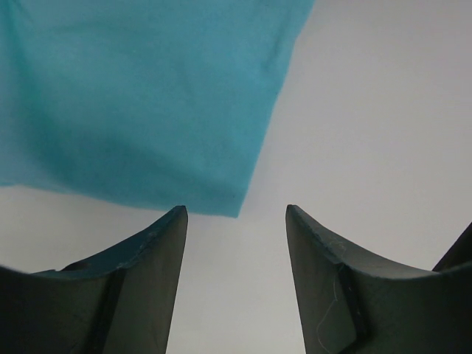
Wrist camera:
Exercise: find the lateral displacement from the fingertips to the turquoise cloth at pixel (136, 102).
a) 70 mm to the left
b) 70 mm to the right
a
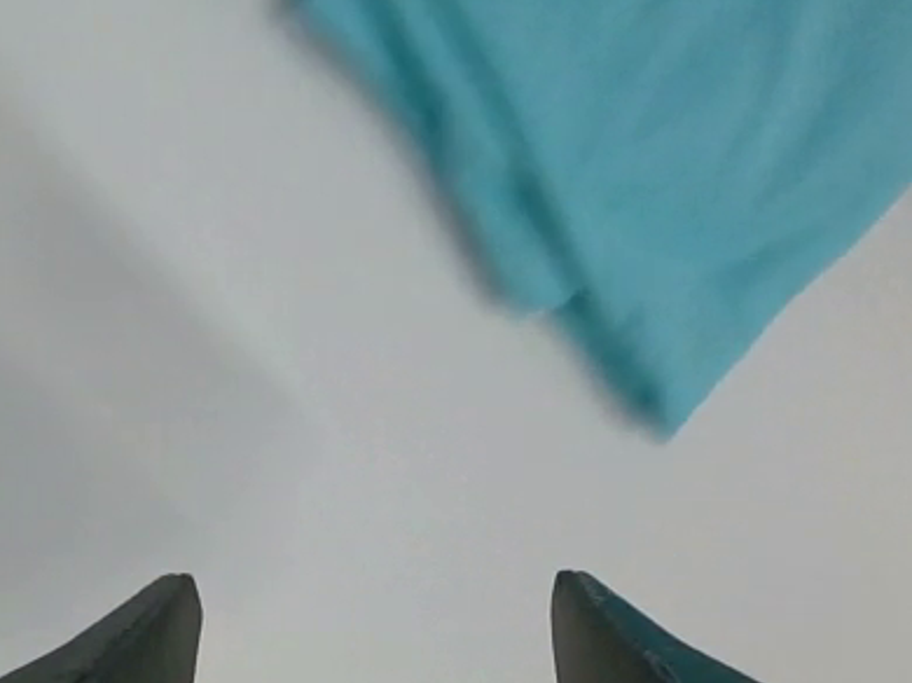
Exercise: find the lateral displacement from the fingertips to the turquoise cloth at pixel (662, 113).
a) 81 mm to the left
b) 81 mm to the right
b
